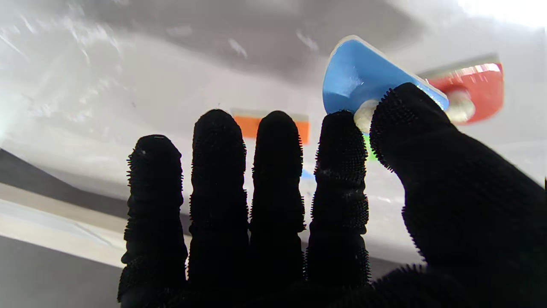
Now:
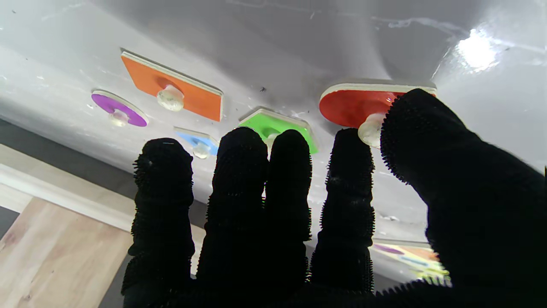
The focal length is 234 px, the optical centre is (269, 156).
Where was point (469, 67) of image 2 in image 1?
[522, 30]
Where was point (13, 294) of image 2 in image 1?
out of view
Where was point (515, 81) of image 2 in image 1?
out of view
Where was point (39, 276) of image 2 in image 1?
out of view
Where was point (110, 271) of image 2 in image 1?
out of view
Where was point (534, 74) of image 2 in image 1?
out of view
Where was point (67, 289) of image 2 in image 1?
out of view
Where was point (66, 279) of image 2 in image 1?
out of view
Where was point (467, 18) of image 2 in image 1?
out of view
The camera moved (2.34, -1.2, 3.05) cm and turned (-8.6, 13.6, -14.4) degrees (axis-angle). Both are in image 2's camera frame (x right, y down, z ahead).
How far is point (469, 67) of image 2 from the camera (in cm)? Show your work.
In image 1: (522, 30)
Lens distortion: too large to triangulate
Depth by eye ≈ 6.9 cm
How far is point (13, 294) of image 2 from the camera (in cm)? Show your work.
In image 1: out of view, so can't triangulate
Depth by eye ≈ 39.3 cm
